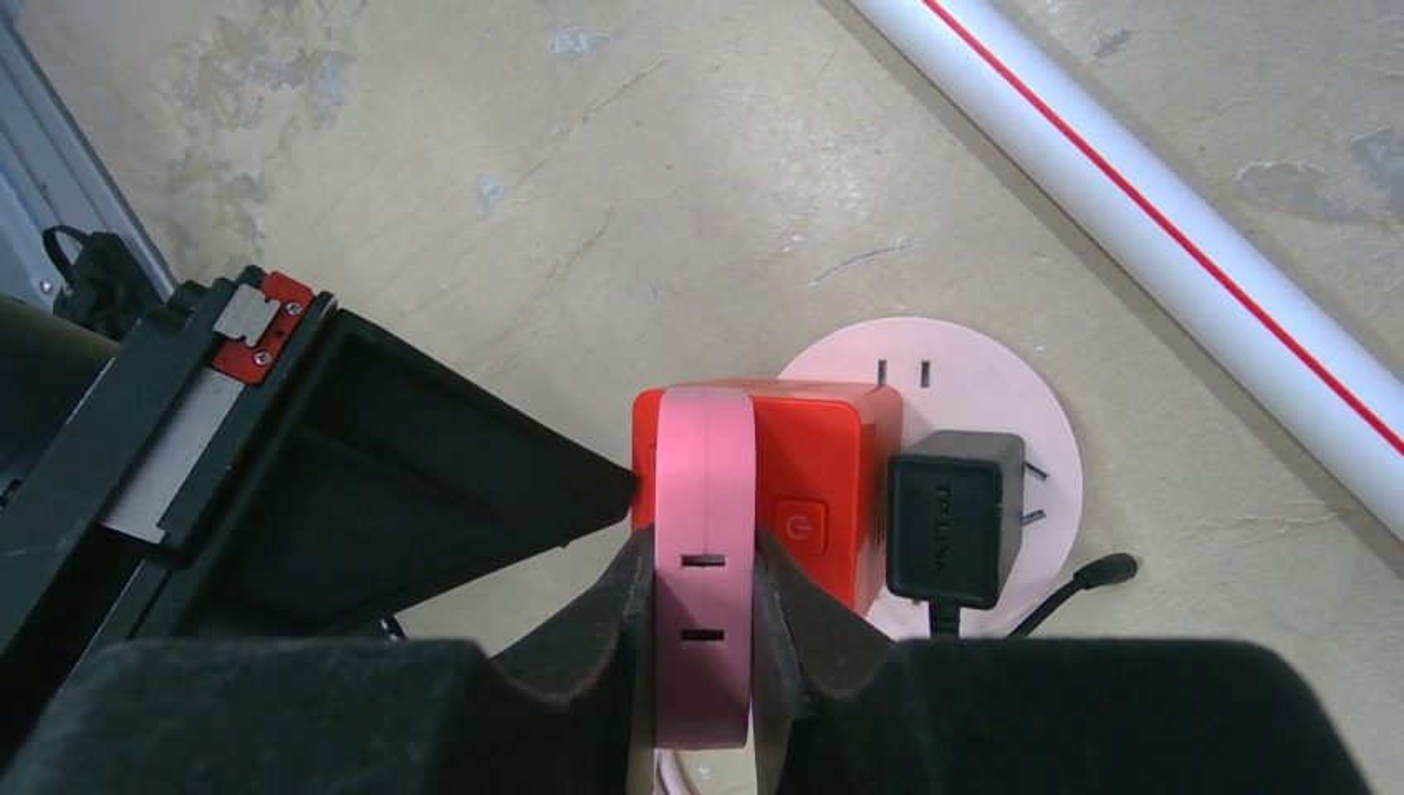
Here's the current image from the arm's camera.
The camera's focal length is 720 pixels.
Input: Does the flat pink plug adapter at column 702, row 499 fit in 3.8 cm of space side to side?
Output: Yep
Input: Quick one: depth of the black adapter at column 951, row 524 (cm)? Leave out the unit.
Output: 16.2
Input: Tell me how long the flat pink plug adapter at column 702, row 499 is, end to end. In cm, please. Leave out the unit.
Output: 6.0
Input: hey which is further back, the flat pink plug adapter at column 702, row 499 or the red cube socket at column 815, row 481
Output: red cube socket
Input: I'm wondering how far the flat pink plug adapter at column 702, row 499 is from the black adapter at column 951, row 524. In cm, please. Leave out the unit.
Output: 7.3
